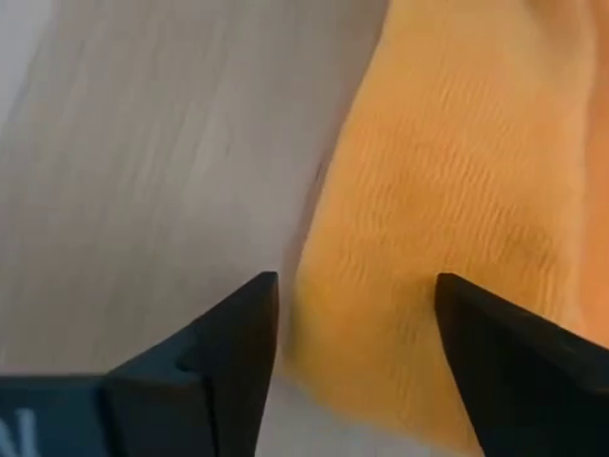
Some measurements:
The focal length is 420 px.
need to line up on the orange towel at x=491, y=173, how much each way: 0.046 m to the right, 0.027 m up
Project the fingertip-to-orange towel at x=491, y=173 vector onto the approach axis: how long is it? 0.031 m
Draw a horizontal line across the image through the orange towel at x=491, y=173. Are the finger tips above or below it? below
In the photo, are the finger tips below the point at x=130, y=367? no
